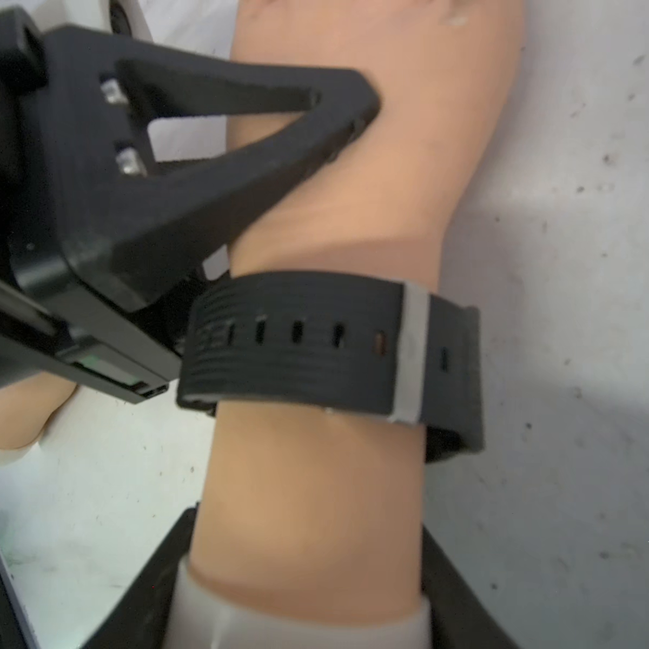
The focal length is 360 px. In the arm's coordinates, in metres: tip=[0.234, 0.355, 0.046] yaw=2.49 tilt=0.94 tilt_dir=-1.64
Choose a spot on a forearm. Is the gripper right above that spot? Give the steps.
Forearm: pixel (313, 478)
Spot straight below the gripper: (351, 507)
Gap right in the image ≈ 0.025 m, ignoring height (the point only appears left of the landing spot because of the viewpoint)
Gap up in the image ≈ 0.014 m
Image right, in the arm's axes = (cos(yaw), sin(yaw)) = (cos(2.49), sin(2.49)) = (-0.795, 0.606)
Image up, in the arm's axes = (-sin(yaw), cos(yaw)) = (-0.606, -0.795)
Move = gap right · image right + gap up · image up = 0.025 · (-0.795, 0.606) + 0.014 · (-0.606, -0.795) = (-0.028, 0.004) m
Target = tip + move = (0.234, 0.355) + (-0.028, 0.004) = (0.206, 0.359) m
Distance to move = √((-0.028)² + 0.004²) = 0.028 m
Lined up (within 0.02 m)? 0.028 ≥ 0.02, so no
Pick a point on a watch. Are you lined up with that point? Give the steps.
Watch: pixel (330, 343)
Spot straight below the gripper: (351, 507)
Gap right in the image ≈ 0.032 m, ignoring height (the point only appears left of the landing spot because of the viewpoint)
Gap up in the image ≈ 0.036 m
Image right, in the arm's axes = (cos(yaw), sin(yaw)) = (cos(2.49), sin(2.49)) = (-0.795, 0.606)
Image up, in the arm's axes = (-sin(yaw), cos(yaw)) = (-0.606, -0.795)
Move = gap right · image right + gap up · image up = 0.032 · (-0.795, 0.606) + 0.036 · (-0.606, -0.795) = (-0.047, -0.009) m
Target = tip + move = (0.234, 0.355) + (-0.047, -0.009) = (0.187, 0.346) m
Distance to move = √((-0.047)² + (-0.009)²) = 0.048 m
Lined up (within 0.02 m)? 0.048 ≥ 0.02, so no
